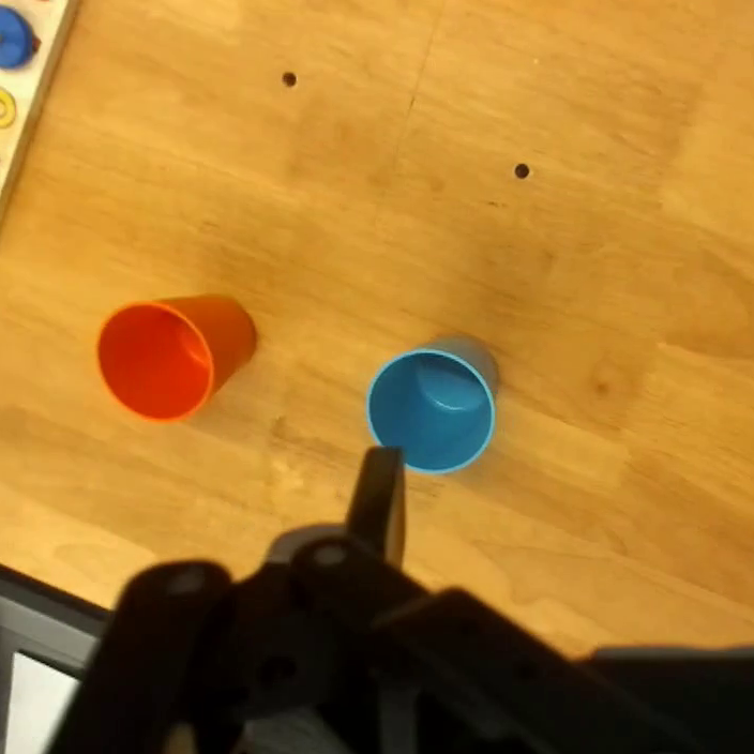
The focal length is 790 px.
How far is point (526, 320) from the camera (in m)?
0.52
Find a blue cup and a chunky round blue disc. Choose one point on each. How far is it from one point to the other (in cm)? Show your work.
Blue cup: pixel (432, 392), depth: about 55.1 cm
Chunky round blue disc: pixel (9, 51), depth: about 51.5 cm
Gap in the image plane: about 35.4 cm
Depth gap = 55.1 - 51.5 = 3.6 cm
Distance = sqrt(gap in the image plane^2 + depth gap^2) = sqrt(35.4^2 + 3.6^2) = 35.6 cm
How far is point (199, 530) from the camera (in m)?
0.61
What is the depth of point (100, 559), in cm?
64.0
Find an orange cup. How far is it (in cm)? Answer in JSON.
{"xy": [175, 344], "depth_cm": 55.5}
